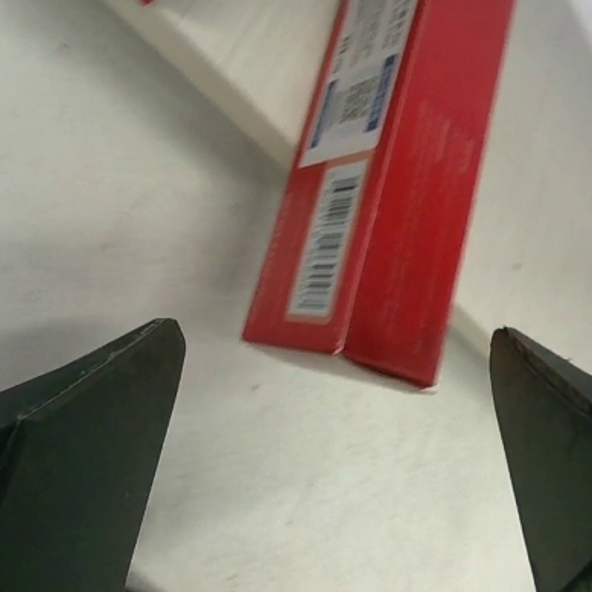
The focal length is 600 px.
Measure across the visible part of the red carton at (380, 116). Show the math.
Real size ≈ 5.6 cm
Edges: (314, 99), (483, 144)
Size in pixels = √((483 - 314)² + (144 - 99)²) = 175 px
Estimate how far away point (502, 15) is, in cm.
19.3
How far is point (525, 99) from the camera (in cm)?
29.6
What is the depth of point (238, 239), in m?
0.253
